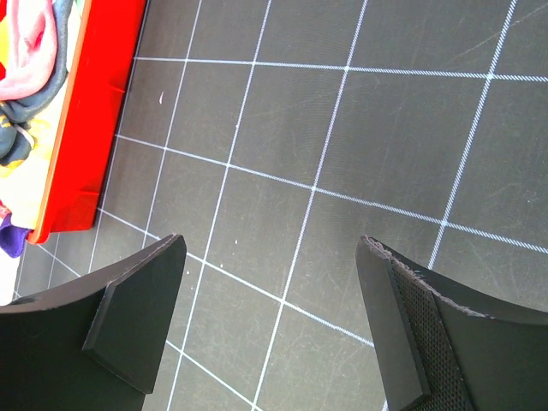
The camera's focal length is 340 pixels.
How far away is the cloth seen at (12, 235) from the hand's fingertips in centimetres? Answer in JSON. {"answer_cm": 43.0}
